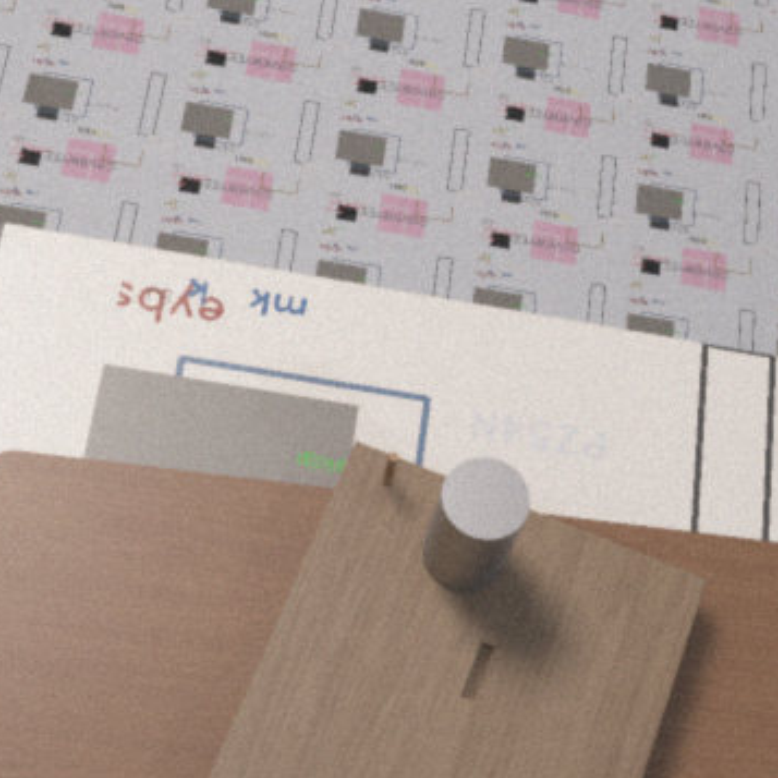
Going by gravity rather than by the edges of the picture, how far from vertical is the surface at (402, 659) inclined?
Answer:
90°
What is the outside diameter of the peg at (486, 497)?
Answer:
37mm
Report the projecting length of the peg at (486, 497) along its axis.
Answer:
64mm
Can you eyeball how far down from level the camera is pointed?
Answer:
62°
